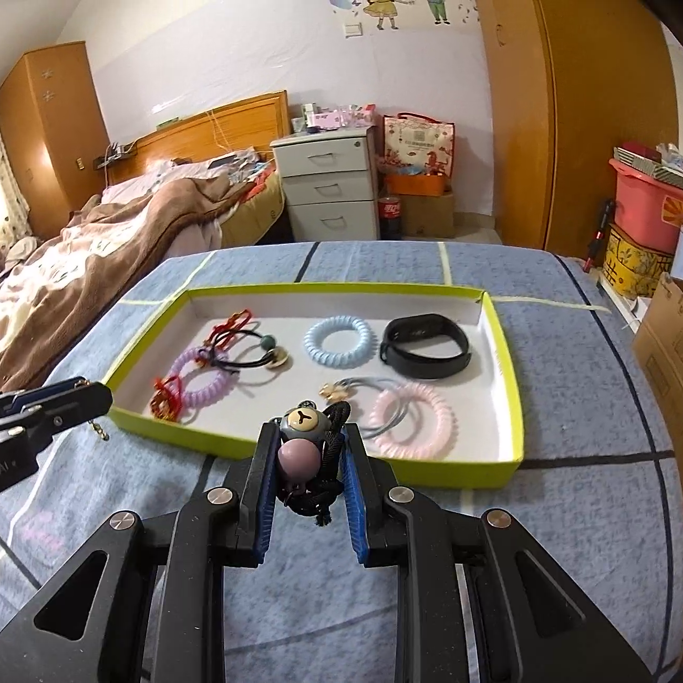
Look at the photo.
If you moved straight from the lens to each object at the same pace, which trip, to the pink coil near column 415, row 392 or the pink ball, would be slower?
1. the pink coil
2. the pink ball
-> 1
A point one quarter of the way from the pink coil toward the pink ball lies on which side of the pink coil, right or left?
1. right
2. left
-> 2
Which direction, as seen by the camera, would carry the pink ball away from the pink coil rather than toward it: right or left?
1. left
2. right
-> 1
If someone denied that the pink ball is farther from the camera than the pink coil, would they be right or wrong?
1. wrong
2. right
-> 2
